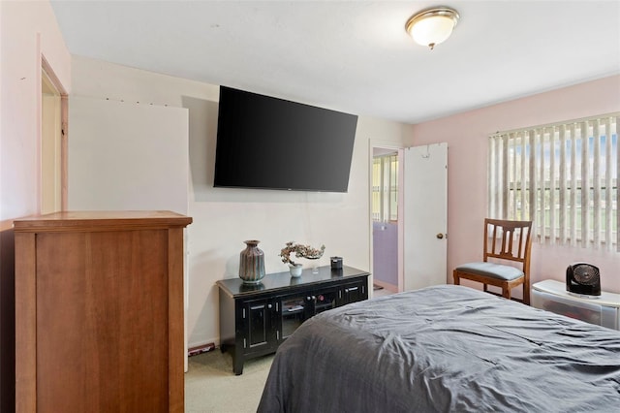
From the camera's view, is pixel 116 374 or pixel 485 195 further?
pixel 485 195

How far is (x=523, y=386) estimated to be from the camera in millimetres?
1066

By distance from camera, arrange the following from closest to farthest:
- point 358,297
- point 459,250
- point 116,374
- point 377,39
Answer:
1. point 116,374
2. point 377,39
3. point 358,297
4. point 459,250

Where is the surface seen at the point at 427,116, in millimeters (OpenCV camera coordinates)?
(1555, -1184, 4117)

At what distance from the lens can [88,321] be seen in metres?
0.93

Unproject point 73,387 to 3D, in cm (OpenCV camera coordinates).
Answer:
(-69, 53, 91)

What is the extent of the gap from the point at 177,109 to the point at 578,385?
9.45ft

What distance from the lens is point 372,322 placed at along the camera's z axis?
157 cm

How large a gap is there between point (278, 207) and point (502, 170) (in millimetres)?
2550

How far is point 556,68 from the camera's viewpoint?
260 centimetres

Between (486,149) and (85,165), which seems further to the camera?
(486,149)

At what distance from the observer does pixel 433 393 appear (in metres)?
1.06

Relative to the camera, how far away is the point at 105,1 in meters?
1.73

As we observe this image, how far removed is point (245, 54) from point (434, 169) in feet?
9.27

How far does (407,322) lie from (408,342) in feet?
0.77

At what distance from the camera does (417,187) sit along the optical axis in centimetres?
427

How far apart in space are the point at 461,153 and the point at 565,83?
121cm

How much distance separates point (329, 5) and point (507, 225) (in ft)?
9.46

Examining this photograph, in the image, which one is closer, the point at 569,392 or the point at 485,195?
the point at 569,392

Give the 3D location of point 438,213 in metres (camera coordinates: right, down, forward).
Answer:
(1.67, 0.09, 4.06)

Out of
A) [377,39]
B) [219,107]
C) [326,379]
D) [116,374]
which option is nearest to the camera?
[116,374]

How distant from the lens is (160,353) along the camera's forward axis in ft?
3.30

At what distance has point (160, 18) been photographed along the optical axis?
1.90m
